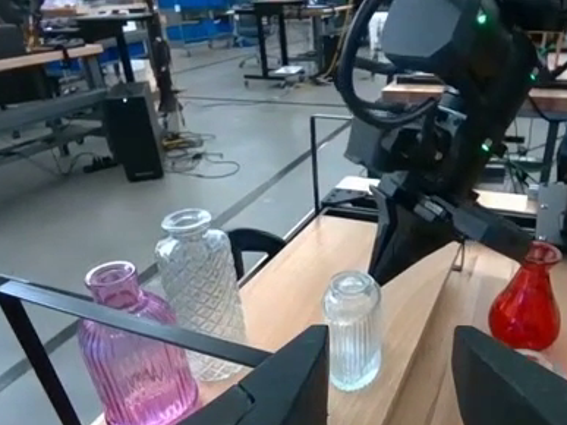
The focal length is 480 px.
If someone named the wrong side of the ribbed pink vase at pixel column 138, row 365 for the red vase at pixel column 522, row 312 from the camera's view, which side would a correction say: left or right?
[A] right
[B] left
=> A
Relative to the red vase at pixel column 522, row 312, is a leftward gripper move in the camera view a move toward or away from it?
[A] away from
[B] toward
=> A
